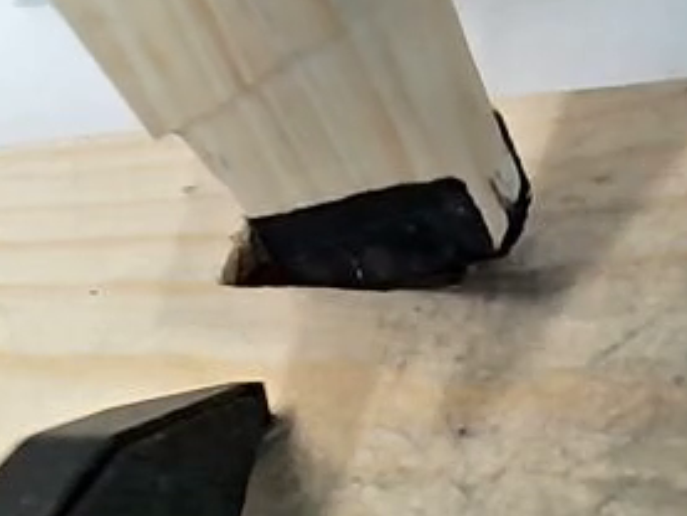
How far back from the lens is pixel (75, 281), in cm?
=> Approx. 13.3 cm
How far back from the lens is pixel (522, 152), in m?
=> Approx. 0.112 m
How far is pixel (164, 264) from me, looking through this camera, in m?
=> Approx. 0.128 m
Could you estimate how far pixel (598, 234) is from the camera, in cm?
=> Approx. 9.6 cm
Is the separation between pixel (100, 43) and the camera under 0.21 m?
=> Yes
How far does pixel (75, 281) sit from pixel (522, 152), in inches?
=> Approx. 2.9 in
